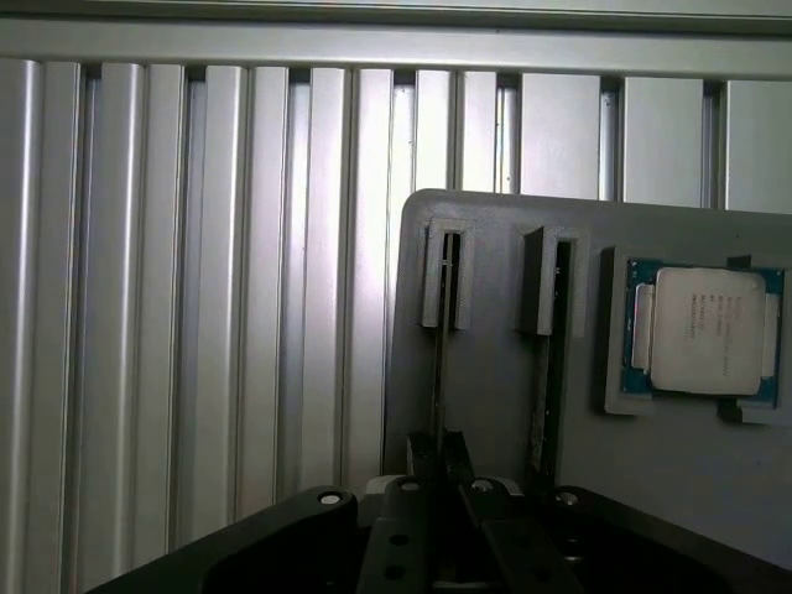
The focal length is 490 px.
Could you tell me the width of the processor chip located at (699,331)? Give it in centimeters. 3.9 cm.
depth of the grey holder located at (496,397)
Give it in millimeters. 176 mm.
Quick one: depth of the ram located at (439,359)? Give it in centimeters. 16.3 cm.
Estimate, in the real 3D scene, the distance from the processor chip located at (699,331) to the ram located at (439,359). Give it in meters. 0.088 m.
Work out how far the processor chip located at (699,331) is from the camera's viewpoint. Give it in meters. 0.162 m.
